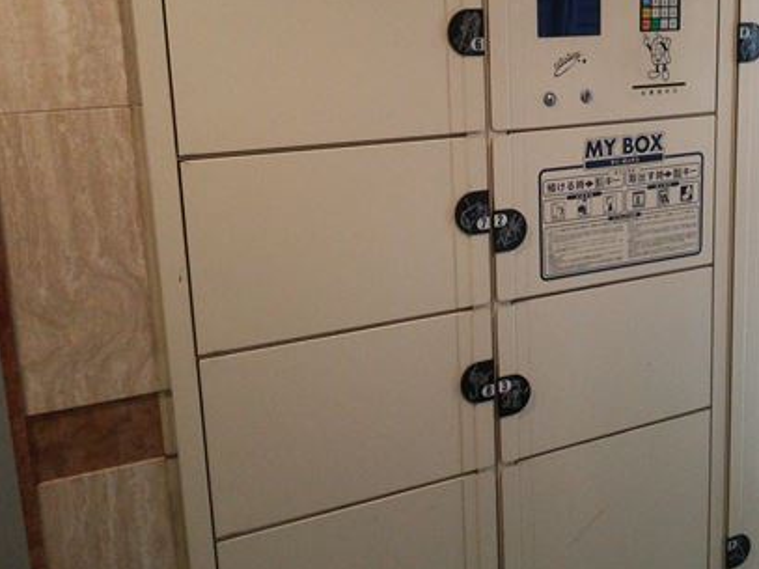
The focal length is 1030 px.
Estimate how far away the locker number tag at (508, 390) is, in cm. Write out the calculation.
Edges: (462, 372), (528, 405)
True size ≈ 11.6 cm
Apparent size = √((528 - 462)² + (405 - 372)²) = 74 px
Depth = focal length · true size / apparent size = 1030 · 11.6 / 74 = 161.5 cm
